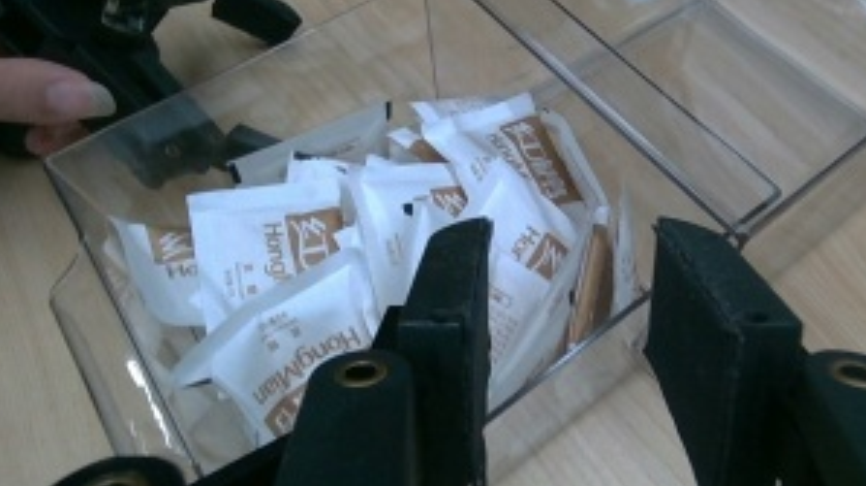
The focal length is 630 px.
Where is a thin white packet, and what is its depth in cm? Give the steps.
Pixel: (265, 228)
Opposite edges: (198, 261), (334, 244)
Size in the image = √((334 - 198)² + (261 - 244)²) = 137 px
Real size ≈ 4.3 cm
Depth = focal length × real size / size in the image = 630 × 4.3 / 137 = 19.8 cm
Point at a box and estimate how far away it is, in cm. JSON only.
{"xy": [730, 18], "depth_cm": 37.0}
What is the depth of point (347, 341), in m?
0.190
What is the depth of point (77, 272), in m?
0.169
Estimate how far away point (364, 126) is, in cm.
25.9
